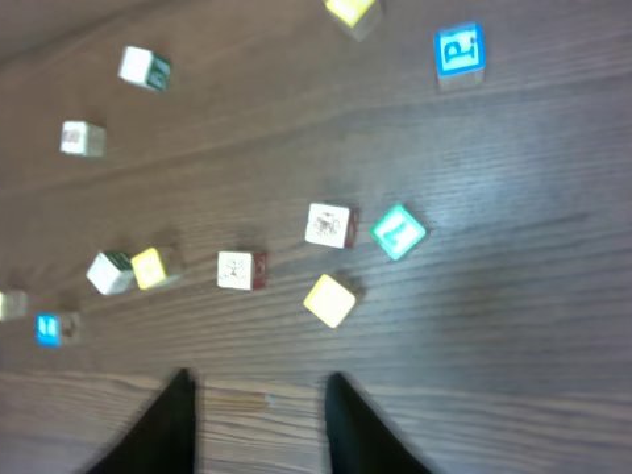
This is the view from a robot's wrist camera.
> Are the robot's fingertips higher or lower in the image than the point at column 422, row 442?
higher
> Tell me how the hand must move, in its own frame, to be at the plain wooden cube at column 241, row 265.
2.6 cm to the left / 9.6 cm down / 23.6 cm forward
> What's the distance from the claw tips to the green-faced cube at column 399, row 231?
22.5 cm
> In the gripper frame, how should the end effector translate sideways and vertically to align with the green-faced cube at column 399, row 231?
8.8 cm to the right / 5.0 cm down
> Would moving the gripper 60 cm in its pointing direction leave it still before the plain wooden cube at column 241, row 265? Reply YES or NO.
NO
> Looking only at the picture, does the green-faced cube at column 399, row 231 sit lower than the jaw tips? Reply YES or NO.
NO
